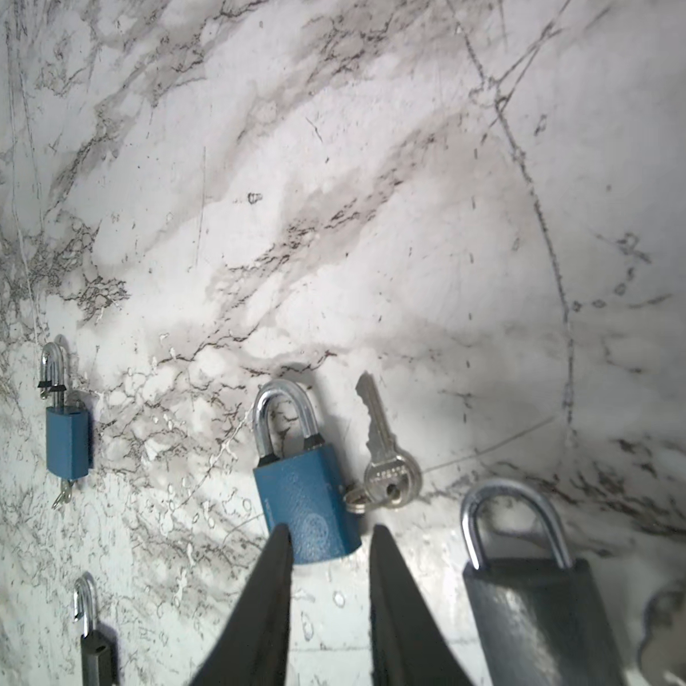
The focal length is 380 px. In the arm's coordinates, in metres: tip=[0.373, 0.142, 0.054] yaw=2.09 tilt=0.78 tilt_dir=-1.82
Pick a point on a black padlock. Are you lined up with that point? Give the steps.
Black padlock: pixel (537, 599)
Where the gripper would land if lowered vertically: (399, 495)
Gap right in the picture ≈ 0.041 m
Gap up in the picture ≈ -0.013 m
Picture right, in the arm's axes = (cos(yaw), sin(yaw)) = (cos(2.09), sin(2.09)) = (-0.496, 0.868)
Picture up, in the arm's axes = (-sin(yaw), cos(yaw)) = (-0.868, -0.496)
Move = gap right × picture right + gap up × picture up = 0.041 × (-0.496, 0.868) + (-0.013) × (-0.868, -0.496) = (-0.009, 0.042) m
Target = tip + move = (0.373, 0.142) + (-0.009, 0.042) = (0.364, 0.184) m
Length of the move = √((-0.009)² + 0.042²) = 0.043 m
Lined up (within 0.02 m)? 0.043 ≥ 0.02, so no
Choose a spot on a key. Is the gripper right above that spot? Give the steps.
Key: pixel (385, 463)
Where the gripper would land if lowered vertically: (399, 495)
Gap right in the picture ≈ -0.005 m
Gap up in the picture ≈ 0.009 m
Picture right, in the arm's axes = (cos(yaw), sin(yaw)) = (cos(2.09), sin(2.09)) = (-0.496, 0.868)
Picture up, in the arm's axes = (-sin(yaw), cos(yaw)) = (-0.868, -0.496)
Move = gap right × picture right + gap up × picture up = -0.005 × (-0.496, 0.868) + 0.009 × (-0.868, -0.496) = (-0.005, -0.009) m
Target = tip + move = (0.373, 0.142) + (-0.005, -0.009) = (0.368, 0.133) m
Length of the move = √((-0.005)² + (-0.009)²) = 0.010 m
Lined up (within 0.02 m)? 0.010 < 0.02, so yes
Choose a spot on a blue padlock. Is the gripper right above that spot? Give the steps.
Blue padlock: pixel (305, 499)
Where the gripper would land if lowered vertically: (399, 495)
Gap right in the picture ≈ -0.030 m
Gap up in the picture ≈ -0.004 m
Picture right, in the arm's axes = (cos(yaw), sin(yaw)) = (cos(2.09), sin(2.09)) = (-0.496, 0.868)
Picture up, in the arm's axes = (-sin(yaw), cos(yaw)) = (-0.868, -0.496)
Move = gap right × picture right + gap up × picture up = -0.030 × (-0.496, 0.868) + (-0.004) × (-0.868, -0.496) = (0.018, -0.024) m
Target = tip + move = (0.373, 0.142) + (0.018, -0.024) = (0.391, 0.118) m
Length of the move = √(0.018² + (-0.024)²) = 0.030 m
Lined up (within 0.02 m)? 0.030 ≥ 0.02, so no
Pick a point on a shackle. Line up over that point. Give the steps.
Shackle: pixel (262, 427)
Where the gripper would land if lowered vertically: (399, 495)
Gap right in the picture ≈ -0.056 m
Gap up in the picture ≈ 0.016 m
Picture right, in the arm's axes = (cos(yaw), sin(yaw)) = (cos(2.09), sin(2.09)) = (-0.496, 0.868)
Picture up, in the arm's axes = (-sin(yaw), cos(yaw)) = (-0.868, -0.496)
Move = gap right × picture right + gap up × picture up = -0.056 × (-0.496, 0.868) + 0.016 × (-0.868, -0.496) = (0.014, -0.057) m
Target = tip + move = (0.373, 0.142) + (0.014, -0.057) = (0.387, 0.085) m
Length of the move = √(0.014² + (-0.057)²) = 0.059 m
Lined up before the move (within 0.02 m)? 0.059 ≥ 0.02, so no
